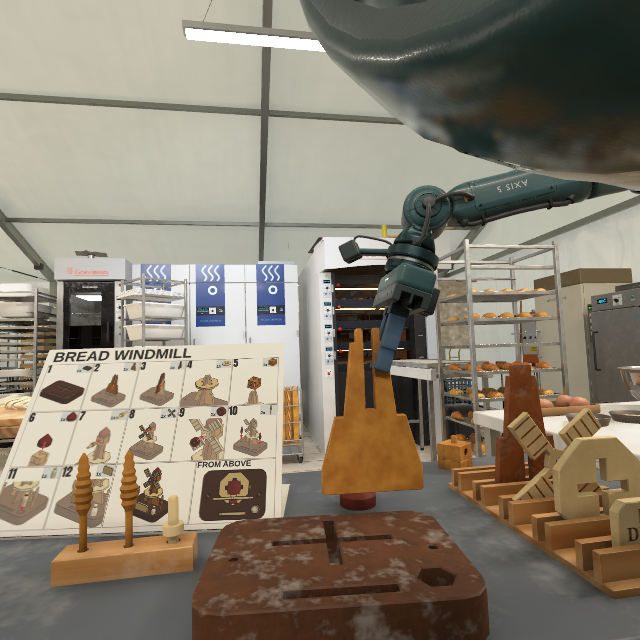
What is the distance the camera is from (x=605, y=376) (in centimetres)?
380.6

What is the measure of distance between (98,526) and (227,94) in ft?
16.726

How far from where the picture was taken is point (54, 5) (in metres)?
3.757

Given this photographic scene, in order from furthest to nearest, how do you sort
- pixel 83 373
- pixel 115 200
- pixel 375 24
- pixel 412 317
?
1. pixel 115 200
2. pixel 412 317
3. pixel 83 373
4. pixel 375 24

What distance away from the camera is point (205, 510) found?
0.589 m

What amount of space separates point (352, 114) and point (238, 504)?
5.330 meters

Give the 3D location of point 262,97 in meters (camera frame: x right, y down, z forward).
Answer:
(-0.642, -2.486, 4.621)

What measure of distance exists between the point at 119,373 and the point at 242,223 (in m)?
6.332

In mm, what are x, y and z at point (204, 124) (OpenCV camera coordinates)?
(-1412, -2390, 5057)

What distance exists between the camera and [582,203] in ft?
17.188

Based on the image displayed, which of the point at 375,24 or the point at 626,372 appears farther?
the point at 626,372

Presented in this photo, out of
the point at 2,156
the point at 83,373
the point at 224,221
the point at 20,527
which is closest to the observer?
the point at 20,527

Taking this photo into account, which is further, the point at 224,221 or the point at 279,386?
the point at 224,221

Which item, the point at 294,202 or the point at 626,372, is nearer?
the point at 626,372

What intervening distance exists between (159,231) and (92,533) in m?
6.894

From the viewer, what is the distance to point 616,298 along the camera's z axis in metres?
3.680

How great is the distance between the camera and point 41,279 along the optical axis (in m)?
7.716

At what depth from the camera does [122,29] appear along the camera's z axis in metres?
3.988

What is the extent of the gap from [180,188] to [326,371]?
354.7 centimetres

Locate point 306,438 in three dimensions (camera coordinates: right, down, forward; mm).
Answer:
(-173, 1517, 5296)

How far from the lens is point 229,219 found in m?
6.733

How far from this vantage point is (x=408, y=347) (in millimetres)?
4892

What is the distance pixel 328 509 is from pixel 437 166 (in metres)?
6.186
